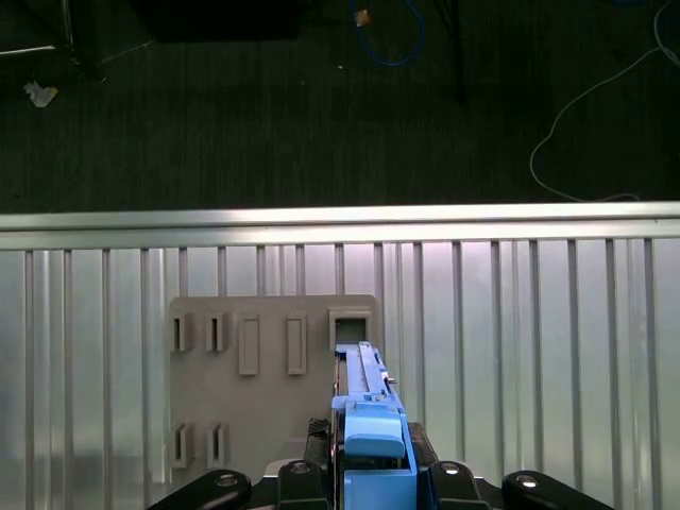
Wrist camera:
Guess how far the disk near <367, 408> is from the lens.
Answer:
roughly 13.6 cm
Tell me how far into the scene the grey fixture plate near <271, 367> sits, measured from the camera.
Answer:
roughly 41.6 cm
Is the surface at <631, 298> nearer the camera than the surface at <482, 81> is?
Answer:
yes
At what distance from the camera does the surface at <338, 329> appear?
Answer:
roughly 41.1 cm
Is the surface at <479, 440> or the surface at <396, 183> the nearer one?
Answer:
the surface at <479, 440>
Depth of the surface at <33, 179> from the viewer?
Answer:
roughly 125.6 cm
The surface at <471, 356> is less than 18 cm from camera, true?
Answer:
no
